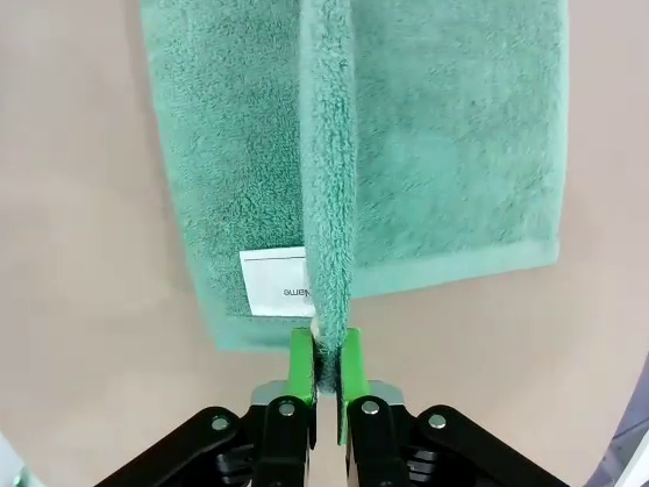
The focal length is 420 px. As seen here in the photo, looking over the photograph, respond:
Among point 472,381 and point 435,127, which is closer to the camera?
point 435,127

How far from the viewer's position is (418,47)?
0.612 feet

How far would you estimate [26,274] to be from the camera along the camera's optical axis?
205mm

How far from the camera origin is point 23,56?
16.1cm

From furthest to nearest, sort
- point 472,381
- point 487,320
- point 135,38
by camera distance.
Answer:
point 472,381 > point 487,320 > point 135,38

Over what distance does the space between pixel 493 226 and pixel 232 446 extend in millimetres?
194

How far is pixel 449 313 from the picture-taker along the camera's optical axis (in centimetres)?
25.8

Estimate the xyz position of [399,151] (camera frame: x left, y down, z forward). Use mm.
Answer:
(-38, -46, 207)

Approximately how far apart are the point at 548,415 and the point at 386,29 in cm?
34.4

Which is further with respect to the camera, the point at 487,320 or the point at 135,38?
the point at 487,320

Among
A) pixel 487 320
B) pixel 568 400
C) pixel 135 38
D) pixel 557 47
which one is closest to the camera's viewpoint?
pixel 135 38

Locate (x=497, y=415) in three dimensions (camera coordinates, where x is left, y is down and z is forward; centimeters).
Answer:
(-14.4, 14.2, 31.2)

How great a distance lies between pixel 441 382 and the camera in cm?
28.2

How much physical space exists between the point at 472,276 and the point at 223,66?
183mm

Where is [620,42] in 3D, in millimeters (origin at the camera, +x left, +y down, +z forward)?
(-191, -130, 202)

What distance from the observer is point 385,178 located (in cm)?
21.2

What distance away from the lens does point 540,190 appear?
22.8cm

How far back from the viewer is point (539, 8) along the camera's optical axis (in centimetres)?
18.4

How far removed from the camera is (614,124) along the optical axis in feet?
0.735

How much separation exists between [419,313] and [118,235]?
7.13 inches

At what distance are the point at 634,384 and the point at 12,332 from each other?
55.5 centimetres

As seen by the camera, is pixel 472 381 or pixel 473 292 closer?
pixel 473 292

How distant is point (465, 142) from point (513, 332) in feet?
0.480
